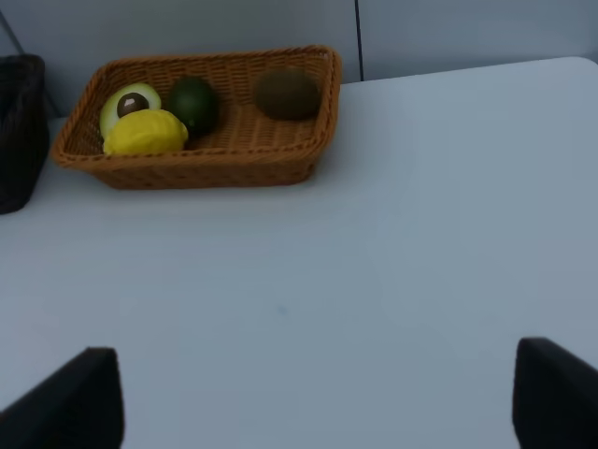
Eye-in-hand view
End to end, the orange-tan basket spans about three hundred three millimetres.
